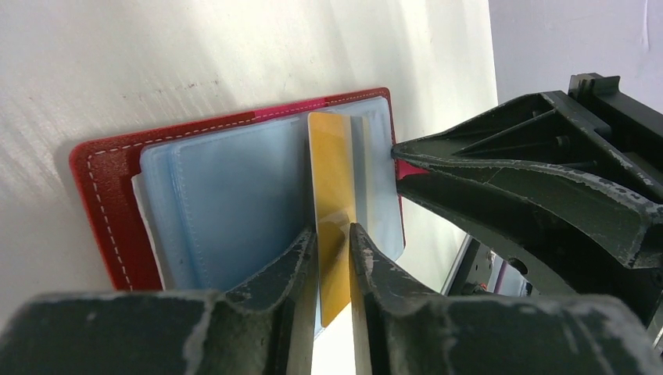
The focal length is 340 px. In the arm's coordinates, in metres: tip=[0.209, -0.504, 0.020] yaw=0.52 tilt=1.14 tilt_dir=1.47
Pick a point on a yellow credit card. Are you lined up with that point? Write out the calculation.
Yellow credit card: pixel (330, 134)
Going straight down, the gripper lands at: (332, 230)
Offset right in the image ≈ -0.005 m
Offset up in the image ≈ 0.041 m
Image right, in the arm's axes = (cos(yaw), sin(yaw)) = (cos(0.52), sin(0.52)) = (0.868, 0.497)
Image up, in the arm's axes = (-sin(yaw), cos(yaw)) = (-0.497, 0.868)
Move = offset right × image right + offset up × image up = -0.005 × (0.868, 0.497) + 0.041 × (-0.497, 0.868) = (-0.025, 0.033) m
Target = tip + move = (0.209, -0.504) + (-0.025, 0.033) = (0.184, -0.471) m
Distance to move = √((-0.025)² + 0.033²) = 0.041 m
Lined up (within 0.02 m)? 0.041 ≥ 0.02, so no
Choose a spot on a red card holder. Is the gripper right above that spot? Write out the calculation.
Red card holder: pixel (104, 159)
Going straight down, the gripper lands at: (332, 230)
Offset right in the image ≈ -0.084 m
Offset up in the image ≈ 0.030 m
Image right, in the arm's axes = (cos(yaw), sin(yaw)) = (cos(0.52), sin(0.52)) = (0.868, 0.497)
Image up, in the arm's axes = (-sin(yaw), cos(yaw)) = (-0.497, 0.868)
Move = offset right × image right + offset up × image up = -0.084 × (0.868, 0.497) + 0.030 × (-0.497, 0.868) = (-0.088, -0.016) m
Target = tip + move = (0.209, -0.504) + (-0.088, -0.016) = (0.121, -0.520) m
Distance to move = √((-0.088)² + (-0.016)²) = 0.089 m
Lined up (within 0.02 m)? 0.089 ≥ 0.02, so no
